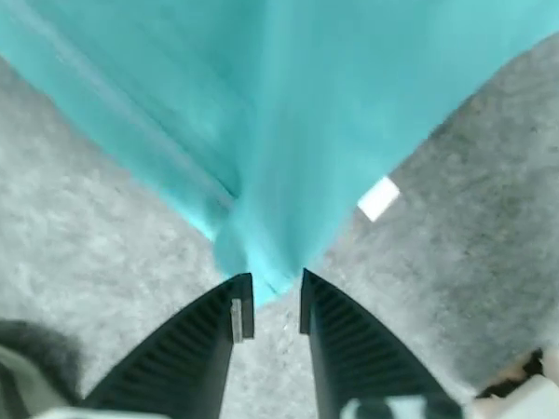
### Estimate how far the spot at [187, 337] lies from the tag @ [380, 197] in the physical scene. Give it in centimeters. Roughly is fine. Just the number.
9

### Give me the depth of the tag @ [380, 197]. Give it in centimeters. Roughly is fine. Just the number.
16

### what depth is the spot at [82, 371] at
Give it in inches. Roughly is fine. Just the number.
7

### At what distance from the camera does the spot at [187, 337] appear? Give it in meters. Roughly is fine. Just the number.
0.10

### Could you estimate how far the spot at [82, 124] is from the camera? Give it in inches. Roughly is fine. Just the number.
5

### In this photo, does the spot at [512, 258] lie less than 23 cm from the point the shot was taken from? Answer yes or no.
yes

